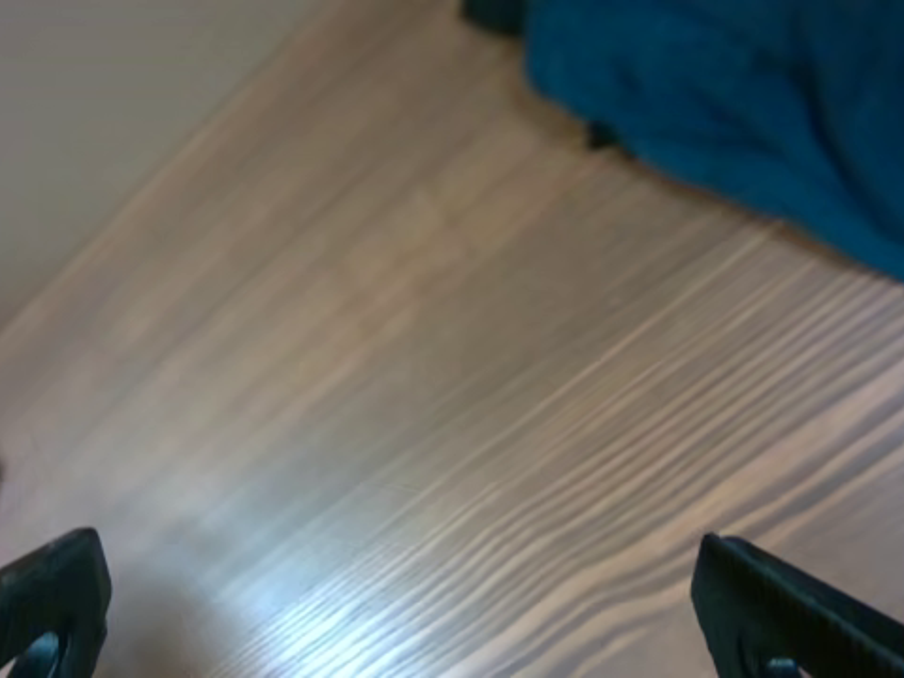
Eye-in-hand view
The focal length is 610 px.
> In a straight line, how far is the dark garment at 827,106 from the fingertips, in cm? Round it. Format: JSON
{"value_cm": 39}
